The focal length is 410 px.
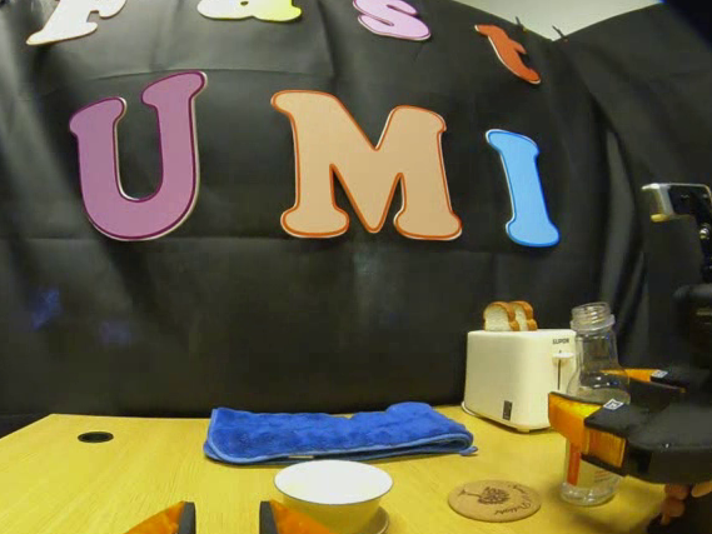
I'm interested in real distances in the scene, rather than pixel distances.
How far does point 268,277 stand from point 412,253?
254 mm

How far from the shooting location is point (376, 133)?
2.319ft

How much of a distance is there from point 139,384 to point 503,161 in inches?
34.16

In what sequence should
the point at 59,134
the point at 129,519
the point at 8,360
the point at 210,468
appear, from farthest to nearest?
the point at 59,134
the point at 8,360
the point at 210,468
the point at 129,519

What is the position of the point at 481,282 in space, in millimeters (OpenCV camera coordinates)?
(238, 23, 734)

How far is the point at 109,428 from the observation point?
48.7cm

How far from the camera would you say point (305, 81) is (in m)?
0.70

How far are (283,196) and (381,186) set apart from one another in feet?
0.56

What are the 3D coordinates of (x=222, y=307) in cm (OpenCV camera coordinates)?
(-21.3, 7.1, 60.9)

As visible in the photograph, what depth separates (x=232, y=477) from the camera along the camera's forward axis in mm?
352

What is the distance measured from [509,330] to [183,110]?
2.019ft

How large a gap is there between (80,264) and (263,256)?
315 mm

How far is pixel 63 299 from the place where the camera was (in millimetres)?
536

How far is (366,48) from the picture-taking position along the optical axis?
0.77m

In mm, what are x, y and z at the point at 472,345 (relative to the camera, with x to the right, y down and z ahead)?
(215, 148, 689)

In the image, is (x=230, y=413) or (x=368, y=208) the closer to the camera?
(x=230, y=413)

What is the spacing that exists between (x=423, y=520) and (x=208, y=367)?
45.9 cm

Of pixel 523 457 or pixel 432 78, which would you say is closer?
pixel 523 457

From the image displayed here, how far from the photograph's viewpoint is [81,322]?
0.54 meters

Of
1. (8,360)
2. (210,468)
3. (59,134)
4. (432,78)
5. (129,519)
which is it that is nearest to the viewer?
(129,519)

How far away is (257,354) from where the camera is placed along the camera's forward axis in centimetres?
62.3

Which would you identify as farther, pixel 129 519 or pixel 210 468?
pixel 210 468

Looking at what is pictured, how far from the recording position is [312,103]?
2.200 ft
